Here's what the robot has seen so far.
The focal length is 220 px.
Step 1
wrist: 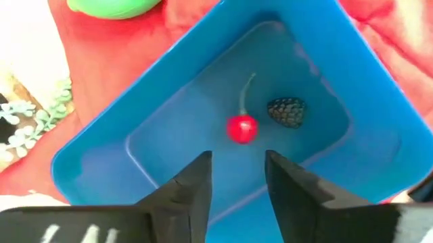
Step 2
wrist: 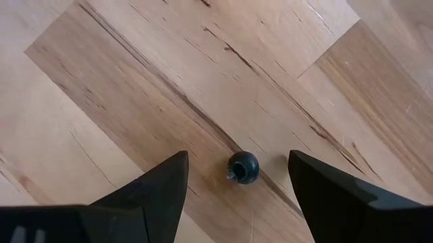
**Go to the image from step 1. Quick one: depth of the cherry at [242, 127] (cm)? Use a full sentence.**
The photo places the cherry at [242, 127] at a depth of 16.1 centimetres.

